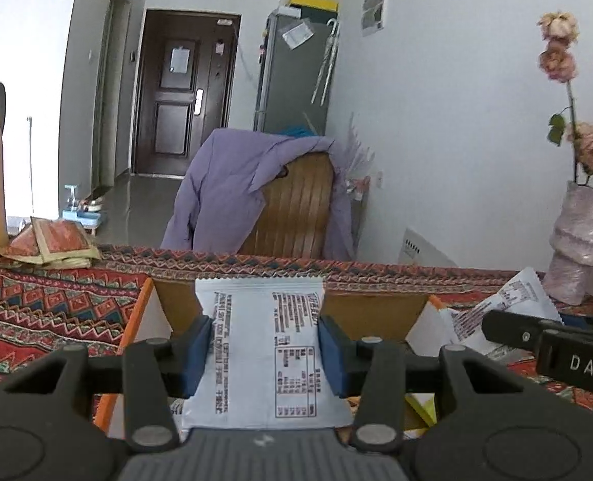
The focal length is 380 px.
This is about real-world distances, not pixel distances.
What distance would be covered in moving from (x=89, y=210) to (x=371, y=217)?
6.509 feet

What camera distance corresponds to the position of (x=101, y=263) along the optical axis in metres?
0.531

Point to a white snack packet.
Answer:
[264,325]

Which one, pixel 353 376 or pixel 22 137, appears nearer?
pixel 353 376

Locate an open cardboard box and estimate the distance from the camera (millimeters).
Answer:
[372, 312], 434 millimeters

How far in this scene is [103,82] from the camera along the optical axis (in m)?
3.103

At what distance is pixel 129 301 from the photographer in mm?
446

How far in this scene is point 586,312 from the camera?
1.988ft

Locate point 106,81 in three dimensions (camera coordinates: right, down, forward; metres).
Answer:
(-1.897, -1.611, 3.290)

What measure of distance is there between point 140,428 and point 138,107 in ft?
15.800

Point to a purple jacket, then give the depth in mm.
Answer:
[225, 183], 1150 mm

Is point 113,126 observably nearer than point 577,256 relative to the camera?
No

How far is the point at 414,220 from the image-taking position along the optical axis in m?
1.609

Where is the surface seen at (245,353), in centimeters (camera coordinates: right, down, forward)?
(-1.7, 3.9, 12.8)

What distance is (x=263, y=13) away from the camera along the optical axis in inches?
160.36

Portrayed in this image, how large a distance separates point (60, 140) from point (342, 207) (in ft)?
7.078

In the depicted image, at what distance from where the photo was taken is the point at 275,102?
2.913 m

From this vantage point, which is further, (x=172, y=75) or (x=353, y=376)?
(x=172, y=75)

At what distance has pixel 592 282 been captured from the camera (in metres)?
0.698

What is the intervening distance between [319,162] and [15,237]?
2.963 feet
